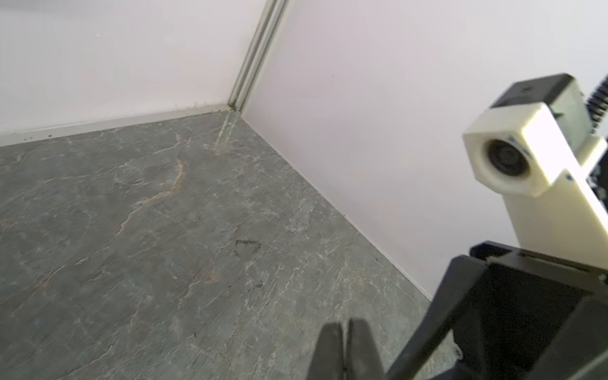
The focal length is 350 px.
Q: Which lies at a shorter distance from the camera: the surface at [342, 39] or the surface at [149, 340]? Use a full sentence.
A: Checking the surface at [342, 39] against the surface at [149, 340], the one with less depth is the surface at [149, 340].
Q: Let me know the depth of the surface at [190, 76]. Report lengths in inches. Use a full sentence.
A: Along the camera's viewing axis, the surface at [190, 76] is 28.7 inches out.
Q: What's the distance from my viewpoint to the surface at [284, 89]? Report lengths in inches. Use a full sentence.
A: The surface at [284, 89] has a depth from the camera of 31.0 inches.
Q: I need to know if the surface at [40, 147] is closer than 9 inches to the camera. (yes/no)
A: No
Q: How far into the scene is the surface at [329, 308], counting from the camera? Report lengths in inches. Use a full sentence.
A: The depth of the surface at [329, 308] is 22.2 inches.
